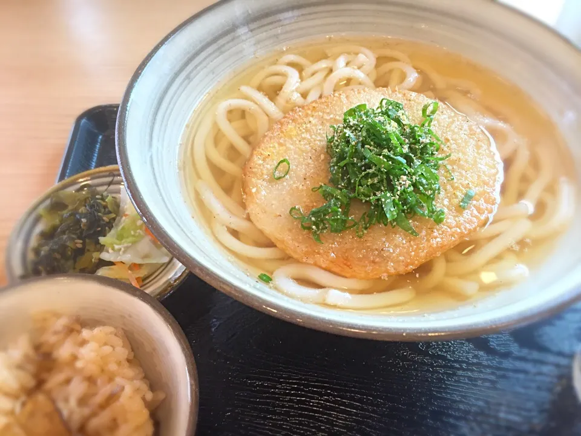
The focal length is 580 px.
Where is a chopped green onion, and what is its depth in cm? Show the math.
Position in the image: (379, 171)
Endpoints: (312, 235), (437, 111)
Apparent size = sqrt((437 - 312)^2 + (235 - 111)^2) = 176 px
Physical size ≈ 7.0 cm
Distance = focal length * physical size / apparent size = 580 * 7.0 / 176 = 23.1 cm
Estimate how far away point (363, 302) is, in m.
0.225
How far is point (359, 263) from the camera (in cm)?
22.9
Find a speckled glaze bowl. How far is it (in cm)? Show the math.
Position in the image: (35, 225)
Endpoints: (22, 218), (187, 272)
Apparent size = sqrt((187 - 22)^2 + (272 - 218)^2) = 174 px
Physical size ≈ 7.6 cm
Distance = focal length * physical size / apparent size = 580 * 7.6 / 174 = 25.3 cm
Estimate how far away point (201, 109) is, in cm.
27.8
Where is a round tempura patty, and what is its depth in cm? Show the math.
Position in the image: (379, 237)
Endpoints: (243, 188), (499, 188)
Apparent size = 499 - 243 = 256 px
Physical size ≈ 10.8 cm
Distance = focal length * physical size / apparent size = 580 * 10.8 / 256 = 24.5 cm
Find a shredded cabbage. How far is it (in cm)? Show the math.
Position in the image: (131, 240)
Endpoints: (121, 189), (139, 276)
Apparent size = sqrt((139 - 121)^2 + (276 - 189)^2) = 89 px
Physical size ≈ 3.9 cm
Distance = focal length * physical size / apparent size = 580 * 3.9 / 89 = 25.4 cm
